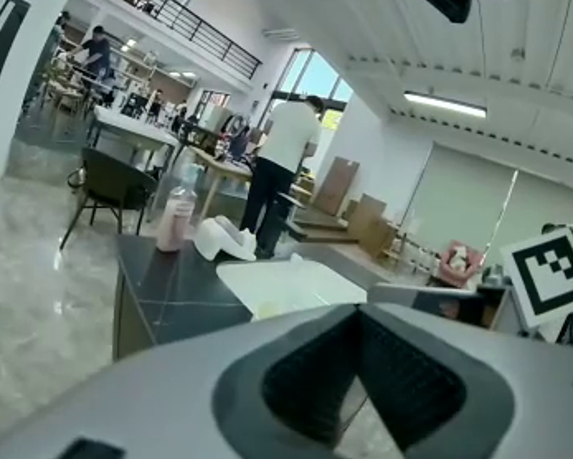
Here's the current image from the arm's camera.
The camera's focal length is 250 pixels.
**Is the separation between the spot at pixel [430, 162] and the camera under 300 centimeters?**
no

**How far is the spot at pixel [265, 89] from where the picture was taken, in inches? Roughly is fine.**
204 inches

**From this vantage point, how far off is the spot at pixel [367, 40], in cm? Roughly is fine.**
245 centimeters

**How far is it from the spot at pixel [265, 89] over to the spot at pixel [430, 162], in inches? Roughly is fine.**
155 inches

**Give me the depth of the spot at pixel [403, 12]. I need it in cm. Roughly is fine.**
165 centimeters

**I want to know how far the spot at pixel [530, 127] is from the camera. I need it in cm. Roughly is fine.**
221 centimeters

